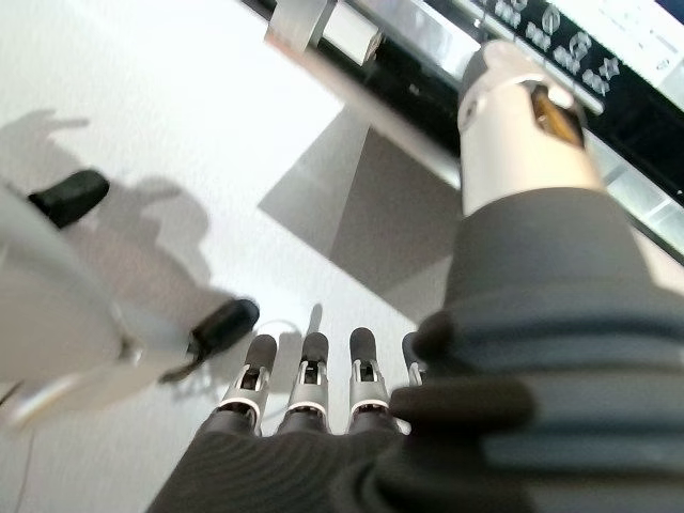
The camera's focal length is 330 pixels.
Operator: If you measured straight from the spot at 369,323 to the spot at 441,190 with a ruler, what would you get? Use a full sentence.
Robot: As the crow flies, the spot at 369,323 to the spot at 441,190 is 30.3 centimetres.
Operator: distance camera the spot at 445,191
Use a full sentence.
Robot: Relative to the camera, the spot at 445,191 sits at a depth of 65.8 centimetres.
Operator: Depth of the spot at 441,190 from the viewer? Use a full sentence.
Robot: The camera sees the spot at 441,190 at a depth of 65.7 centimetres.
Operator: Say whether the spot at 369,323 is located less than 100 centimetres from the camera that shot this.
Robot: yep
